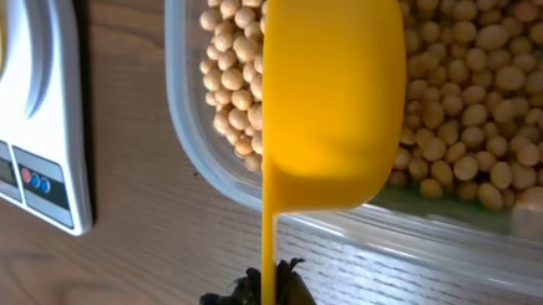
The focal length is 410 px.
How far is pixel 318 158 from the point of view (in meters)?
0.087

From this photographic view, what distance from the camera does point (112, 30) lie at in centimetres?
25.7

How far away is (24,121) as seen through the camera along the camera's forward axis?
0.287m

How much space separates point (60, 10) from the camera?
0.251 m

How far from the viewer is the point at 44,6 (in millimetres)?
246

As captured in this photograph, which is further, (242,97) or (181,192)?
(181,192)

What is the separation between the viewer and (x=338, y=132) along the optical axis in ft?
0.284

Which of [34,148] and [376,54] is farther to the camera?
[34,148]

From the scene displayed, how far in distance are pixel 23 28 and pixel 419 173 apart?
24.5cm

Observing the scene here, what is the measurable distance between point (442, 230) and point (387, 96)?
45 mm

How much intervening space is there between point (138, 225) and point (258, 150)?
176 millimetres

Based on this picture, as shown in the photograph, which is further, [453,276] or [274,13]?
[453,276]

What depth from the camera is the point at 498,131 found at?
0.121 meters

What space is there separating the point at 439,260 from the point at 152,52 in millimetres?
199

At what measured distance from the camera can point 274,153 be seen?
0.085 meters

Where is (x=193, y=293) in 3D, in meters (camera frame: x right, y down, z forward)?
(-0.052, 0.094, 0.266)

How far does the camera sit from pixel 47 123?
10.84 inches

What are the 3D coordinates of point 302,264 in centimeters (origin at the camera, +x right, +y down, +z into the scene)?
(1.6, 6.0, 21.6)

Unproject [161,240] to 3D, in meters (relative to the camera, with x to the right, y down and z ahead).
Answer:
(-0.075, 0.061, 0.272)

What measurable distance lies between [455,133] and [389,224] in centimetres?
3.4

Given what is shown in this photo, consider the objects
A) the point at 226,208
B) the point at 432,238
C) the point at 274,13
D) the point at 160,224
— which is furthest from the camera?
the point at 160,224

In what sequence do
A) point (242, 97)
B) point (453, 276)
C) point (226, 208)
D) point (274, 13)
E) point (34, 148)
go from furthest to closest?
point (34, 148), point (226, 208), point (453, 276), point (242, 97), point (274, 13)
